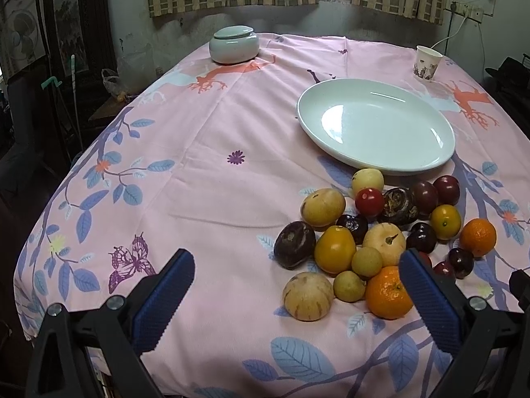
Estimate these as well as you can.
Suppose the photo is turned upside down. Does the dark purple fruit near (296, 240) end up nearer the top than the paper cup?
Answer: yes
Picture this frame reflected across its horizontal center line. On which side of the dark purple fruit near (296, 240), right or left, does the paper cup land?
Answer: right
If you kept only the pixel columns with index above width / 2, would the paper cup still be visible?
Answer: yes
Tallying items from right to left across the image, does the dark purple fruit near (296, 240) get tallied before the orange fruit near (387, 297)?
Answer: no
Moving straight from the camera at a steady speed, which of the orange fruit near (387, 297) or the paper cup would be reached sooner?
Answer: the orange fruit
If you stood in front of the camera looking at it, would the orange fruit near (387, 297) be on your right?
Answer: no
